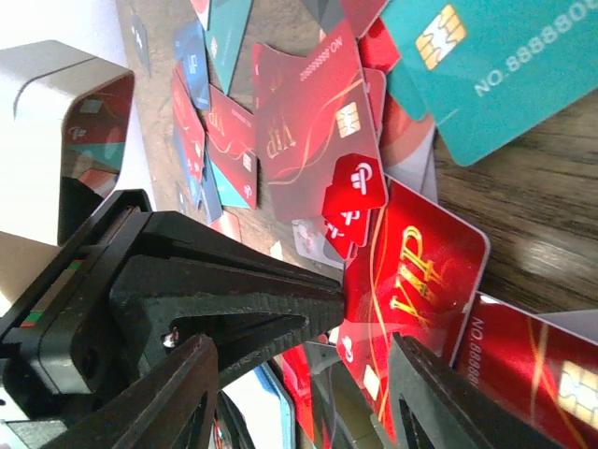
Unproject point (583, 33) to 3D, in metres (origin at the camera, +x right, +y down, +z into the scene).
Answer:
(0.045, -0.030, 0.057)

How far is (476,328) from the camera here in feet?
0.271

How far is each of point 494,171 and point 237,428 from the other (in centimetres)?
45.4

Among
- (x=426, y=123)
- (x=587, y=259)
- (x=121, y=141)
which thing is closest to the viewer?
(x=587, y=259)

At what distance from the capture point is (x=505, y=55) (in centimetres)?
6.8

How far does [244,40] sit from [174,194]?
30.8 cm

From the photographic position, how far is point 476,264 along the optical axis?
0.081 meters

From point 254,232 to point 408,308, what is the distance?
136 mm

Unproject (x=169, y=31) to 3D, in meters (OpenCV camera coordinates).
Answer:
(-0.103, -0.156, 0.292)

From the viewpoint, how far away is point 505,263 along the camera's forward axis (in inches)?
3.18

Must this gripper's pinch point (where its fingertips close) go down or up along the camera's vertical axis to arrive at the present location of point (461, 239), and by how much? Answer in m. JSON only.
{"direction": "up", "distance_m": 0.031}

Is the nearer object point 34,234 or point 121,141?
point 34,234

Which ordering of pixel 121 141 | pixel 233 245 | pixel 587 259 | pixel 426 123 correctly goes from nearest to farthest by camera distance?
pixel 587 259, pixel 426 123, pixel 121 141, pixel 233 245

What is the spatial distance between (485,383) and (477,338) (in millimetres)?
11

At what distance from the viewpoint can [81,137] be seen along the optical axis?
0.091 meters

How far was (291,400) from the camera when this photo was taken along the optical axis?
22.5cm

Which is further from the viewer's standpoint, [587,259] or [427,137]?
[427,137]

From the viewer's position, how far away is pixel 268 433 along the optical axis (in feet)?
0.860

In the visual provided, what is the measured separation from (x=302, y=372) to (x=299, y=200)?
104mm

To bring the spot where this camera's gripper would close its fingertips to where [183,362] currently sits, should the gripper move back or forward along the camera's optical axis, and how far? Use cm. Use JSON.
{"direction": "back", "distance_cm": 1.9}

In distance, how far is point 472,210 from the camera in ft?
0.280

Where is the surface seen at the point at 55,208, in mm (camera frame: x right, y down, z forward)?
(-60, -4, 90)

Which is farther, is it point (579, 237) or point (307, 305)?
point (307, 305)

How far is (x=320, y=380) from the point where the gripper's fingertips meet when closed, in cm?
9.4

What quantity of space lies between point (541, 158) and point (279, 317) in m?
0.109

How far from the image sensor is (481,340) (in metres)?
0.082

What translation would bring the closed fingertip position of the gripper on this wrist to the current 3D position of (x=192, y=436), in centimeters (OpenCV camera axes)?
(-2.5, 1.4, -1.3)
